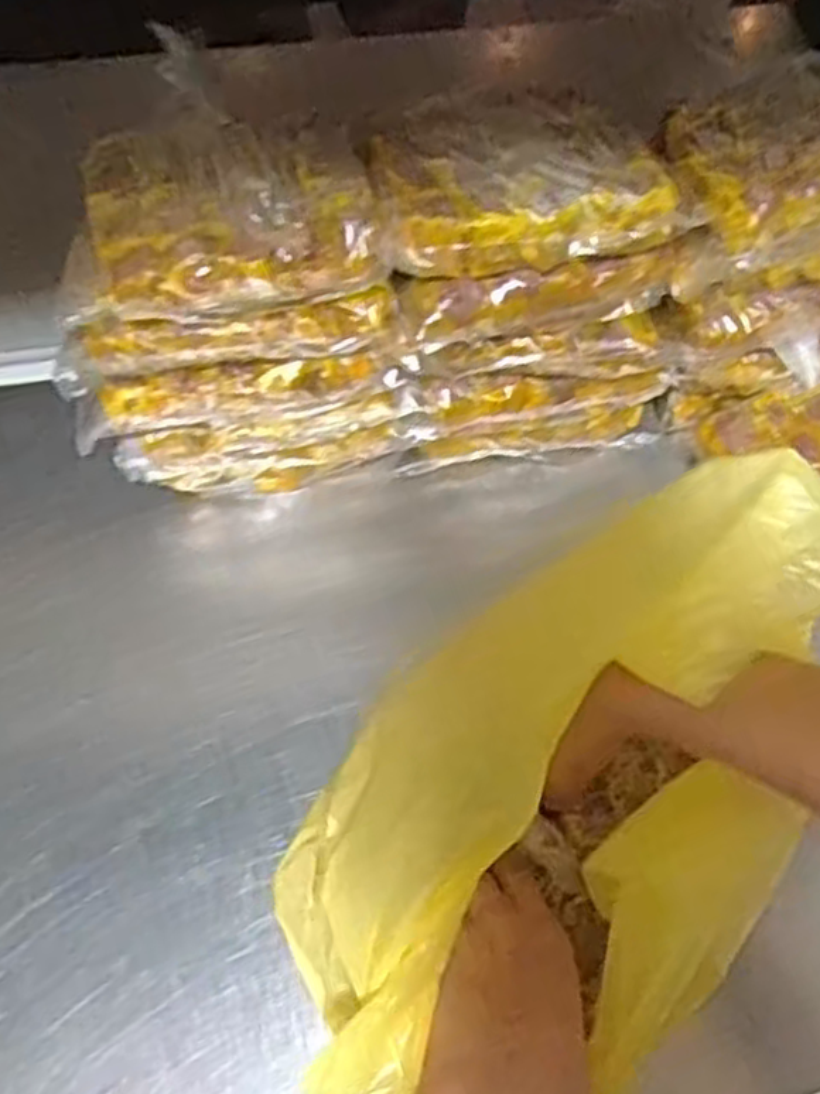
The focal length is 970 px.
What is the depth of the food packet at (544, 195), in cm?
50.7
